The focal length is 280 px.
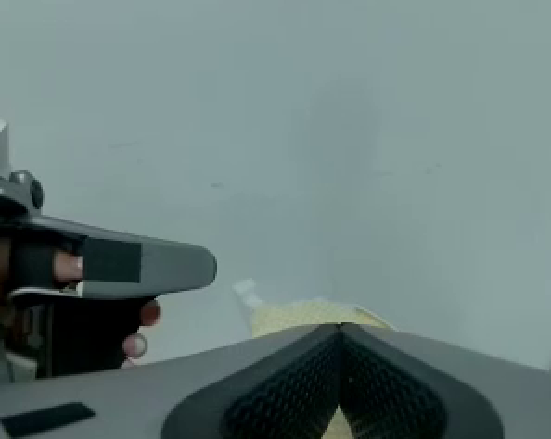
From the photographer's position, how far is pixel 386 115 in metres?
0.720

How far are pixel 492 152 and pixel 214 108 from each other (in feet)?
2.353

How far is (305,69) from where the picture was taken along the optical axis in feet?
2.818

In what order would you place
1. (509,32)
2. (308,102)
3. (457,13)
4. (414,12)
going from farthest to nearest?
(308,102), (414,12), (457,13), (509,32)

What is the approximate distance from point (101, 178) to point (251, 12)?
0.630 metres

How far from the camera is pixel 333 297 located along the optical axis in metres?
1.061

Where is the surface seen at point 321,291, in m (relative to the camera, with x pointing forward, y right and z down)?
(1.015, 0.164, 0.268)

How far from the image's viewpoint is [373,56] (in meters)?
0.686

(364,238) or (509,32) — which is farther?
(364,238)

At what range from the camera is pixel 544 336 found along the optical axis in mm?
564

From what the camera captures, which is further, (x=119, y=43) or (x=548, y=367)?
(x=548, y=367)

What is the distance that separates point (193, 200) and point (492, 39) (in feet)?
2.697

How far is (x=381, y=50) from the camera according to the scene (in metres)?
0.665

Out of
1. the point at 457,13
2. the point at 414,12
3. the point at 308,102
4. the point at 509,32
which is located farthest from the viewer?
the point at 308,102

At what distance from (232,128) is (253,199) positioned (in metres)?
0.198

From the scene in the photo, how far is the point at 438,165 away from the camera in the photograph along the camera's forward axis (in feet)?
2.172

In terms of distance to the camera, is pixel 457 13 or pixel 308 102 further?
pixel 308 102

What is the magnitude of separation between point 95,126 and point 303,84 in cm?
64.9

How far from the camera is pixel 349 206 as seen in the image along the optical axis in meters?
0.911

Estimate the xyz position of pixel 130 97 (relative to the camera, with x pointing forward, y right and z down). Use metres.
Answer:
(0.542, -0.310, -0.244)

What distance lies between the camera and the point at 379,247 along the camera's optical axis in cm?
87.9

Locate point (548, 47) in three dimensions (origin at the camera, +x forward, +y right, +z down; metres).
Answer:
(0.370, 0.601, -0.389)

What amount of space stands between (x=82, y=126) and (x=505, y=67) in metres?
0.927
